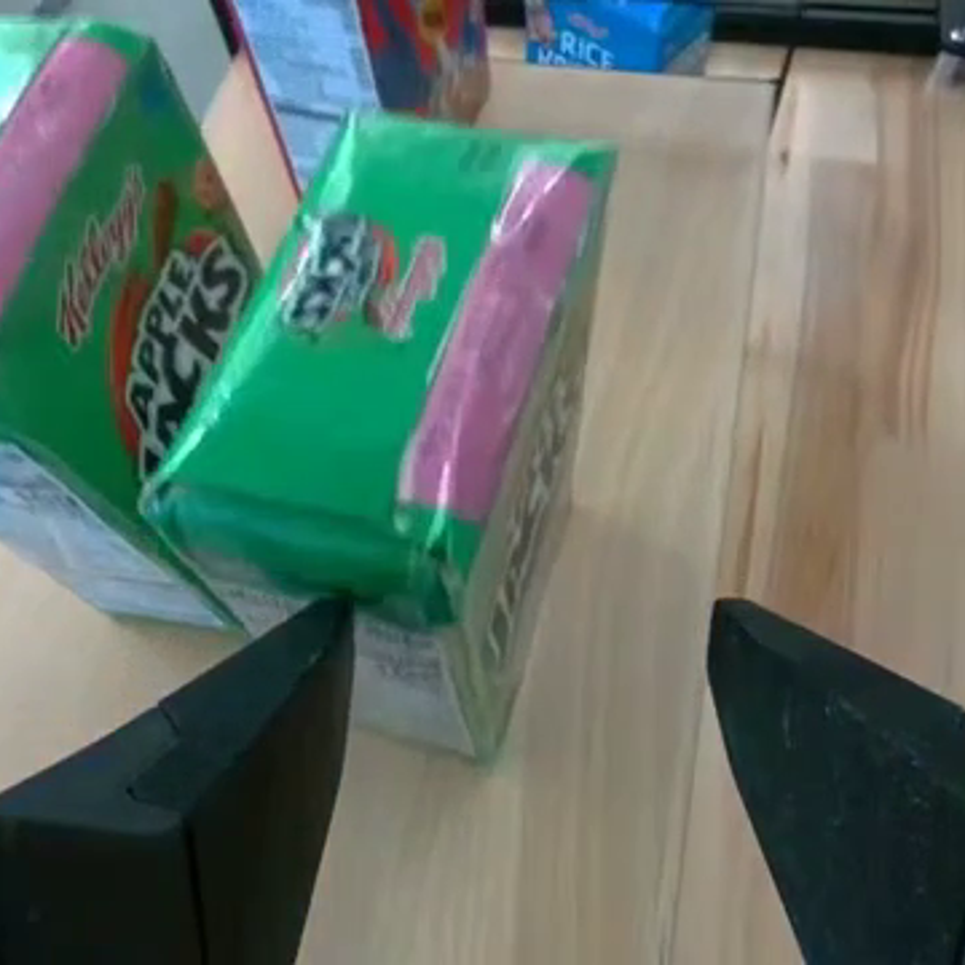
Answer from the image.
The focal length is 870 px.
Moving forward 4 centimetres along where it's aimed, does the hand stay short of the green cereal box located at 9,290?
no
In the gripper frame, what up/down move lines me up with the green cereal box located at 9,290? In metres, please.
0.040 metres up
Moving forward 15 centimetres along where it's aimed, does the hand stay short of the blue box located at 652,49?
yes
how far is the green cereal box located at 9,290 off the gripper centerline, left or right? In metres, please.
0.075 metres left
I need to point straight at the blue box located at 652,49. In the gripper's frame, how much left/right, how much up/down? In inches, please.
2.6 inches right and 4.1 inches up
